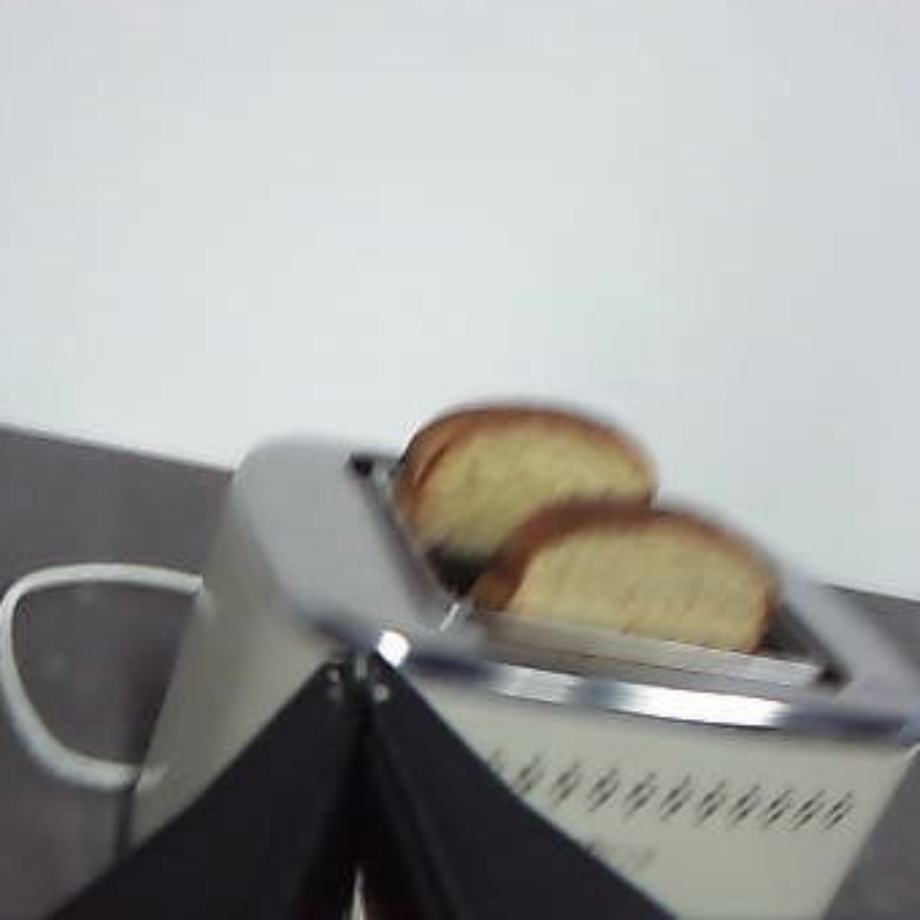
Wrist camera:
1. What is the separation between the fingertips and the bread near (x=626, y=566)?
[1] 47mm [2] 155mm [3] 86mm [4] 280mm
4
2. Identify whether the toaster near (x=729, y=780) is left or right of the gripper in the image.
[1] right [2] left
1
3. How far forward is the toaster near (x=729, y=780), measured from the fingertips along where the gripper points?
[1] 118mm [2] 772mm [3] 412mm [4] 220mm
4
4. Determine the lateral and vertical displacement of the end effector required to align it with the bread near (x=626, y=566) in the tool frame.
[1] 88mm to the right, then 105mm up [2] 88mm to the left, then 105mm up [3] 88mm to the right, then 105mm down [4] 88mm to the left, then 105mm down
3
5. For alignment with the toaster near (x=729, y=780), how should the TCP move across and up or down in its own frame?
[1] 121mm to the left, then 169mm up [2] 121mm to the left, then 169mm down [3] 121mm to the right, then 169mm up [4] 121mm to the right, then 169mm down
4
